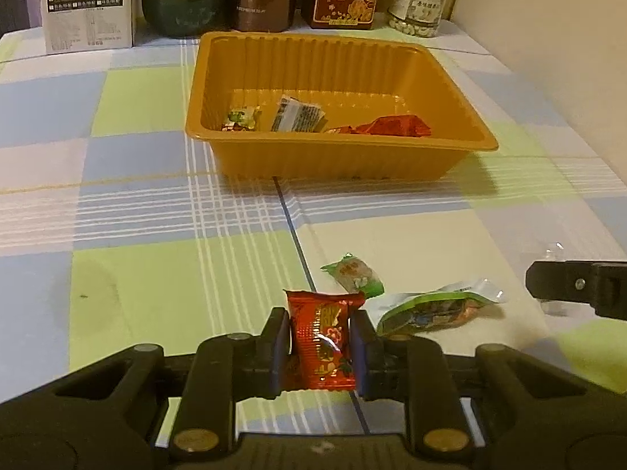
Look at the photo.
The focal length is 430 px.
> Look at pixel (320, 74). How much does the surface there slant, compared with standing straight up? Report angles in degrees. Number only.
14
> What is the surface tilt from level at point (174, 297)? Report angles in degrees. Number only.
0
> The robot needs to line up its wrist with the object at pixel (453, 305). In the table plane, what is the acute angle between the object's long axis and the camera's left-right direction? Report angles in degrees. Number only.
15
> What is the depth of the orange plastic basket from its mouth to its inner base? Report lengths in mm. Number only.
62
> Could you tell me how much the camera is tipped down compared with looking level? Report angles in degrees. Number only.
48
